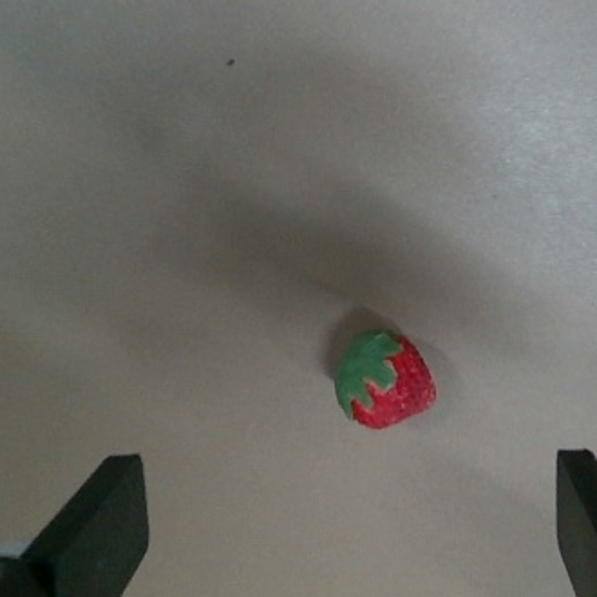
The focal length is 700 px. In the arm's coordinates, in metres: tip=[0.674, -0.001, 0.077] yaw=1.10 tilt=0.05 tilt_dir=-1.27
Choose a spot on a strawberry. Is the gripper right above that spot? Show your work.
Strawberry: at (384, 384)
Spot straight below the gripper: (369, 377)
Gap right in the image ≈ 0.004 m
Gap up in the image ≈ -0.002 m
Image right, in the arm's axes = (cos(yaw), sin(yaw)) = (cos(1.10), sin(1.10)) = (0.454, 0.891)
Image up, in the arm's axes = (-sin(yaw), cos(yaw)) = (-0.891, 0.454)
Move = gap right * image right + gap up * image up = 0.004 * (0.454, 0.891) + (-0.002) * (-0.891, 0.454) = (0.004, 0.003) m
Target = tip + move = (0.674, -0.001) + (0.004, 0.003) = (0.678, 0.002) m
Length of the move = sqrt(0.004^2 + 0.003^2) = 0.005 m
Lined up (within 0.02 m)? 0.005 < 0.02, so yes
